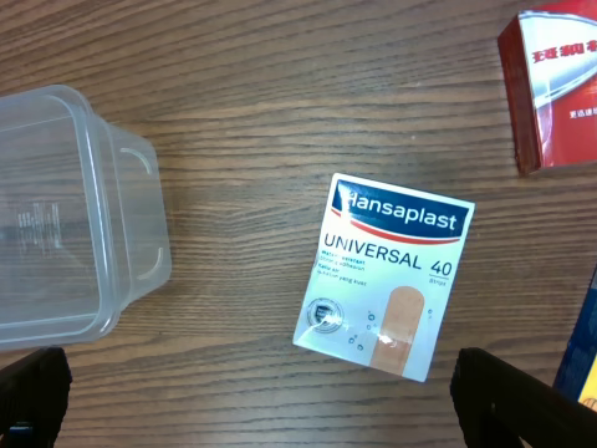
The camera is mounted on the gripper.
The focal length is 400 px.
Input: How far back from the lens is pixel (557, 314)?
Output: about 26 centimetres
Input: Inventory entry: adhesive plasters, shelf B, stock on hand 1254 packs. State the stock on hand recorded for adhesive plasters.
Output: The recorded stock on hand is 1254 packs.
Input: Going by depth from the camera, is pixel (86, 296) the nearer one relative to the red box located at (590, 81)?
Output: nope
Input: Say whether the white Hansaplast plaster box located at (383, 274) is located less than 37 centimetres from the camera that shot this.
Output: yep
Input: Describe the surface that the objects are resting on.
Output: A brown wood-grain surface.
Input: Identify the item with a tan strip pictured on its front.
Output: It is a pack of Hansaplast Universal plasters.
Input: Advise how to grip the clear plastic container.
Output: Gently, without squeezing its walls.
